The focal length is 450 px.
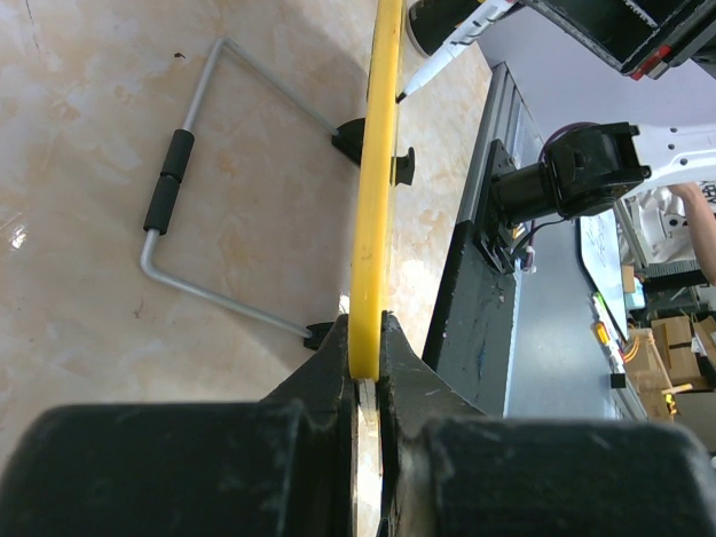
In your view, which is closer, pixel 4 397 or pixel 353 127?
pixel 4 397

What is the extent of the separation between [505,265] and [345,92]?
0.900 feet

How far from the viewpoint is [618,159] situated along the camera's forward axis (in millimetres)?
434

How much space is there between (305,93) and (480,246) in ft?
0.833

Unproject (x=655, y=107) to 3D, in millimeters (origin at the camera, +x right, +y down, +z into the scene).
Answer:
(509, -276, 747)

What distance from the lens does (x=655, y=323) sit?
3.938 m

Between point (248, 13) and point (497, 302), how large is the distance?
0.358 m

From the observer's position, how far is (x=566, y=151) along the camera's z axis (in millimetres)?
452

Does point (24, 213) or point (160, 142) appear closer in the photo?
point (24, 213)

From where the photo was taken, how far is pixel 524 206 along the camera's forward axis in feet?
1.658

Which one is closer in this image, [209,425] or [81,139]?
[209,425]

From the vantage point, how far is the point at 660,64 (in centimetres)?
22.6

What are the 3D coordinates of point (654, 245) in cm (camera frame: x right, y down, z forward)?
(94.6, -7.3, 139.6)

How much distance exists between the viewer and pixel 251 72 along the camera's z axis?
275 millimetres

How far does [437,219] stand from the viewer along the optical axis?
1.403ft

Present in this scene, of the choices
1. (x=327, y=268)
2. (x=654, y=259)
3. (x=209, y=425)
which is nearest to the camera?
(x=209, y=425)

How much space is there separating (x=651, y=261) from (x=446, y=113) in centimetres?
127.2

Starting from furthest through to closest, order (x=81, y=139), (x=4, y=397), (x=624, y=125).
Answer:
(x=624, y=125) → (x=81, y=139) → (x=4, y=397)

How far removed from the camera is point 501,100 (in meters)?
0.669

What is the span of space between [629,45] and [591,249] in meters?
0.749

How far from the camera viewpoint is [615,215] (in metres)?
1.320

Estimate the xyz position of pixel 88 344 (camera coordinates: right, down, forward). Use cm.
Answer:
(-10.5, 3.0, 17.5)

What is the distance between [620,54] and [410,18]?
0.956ft
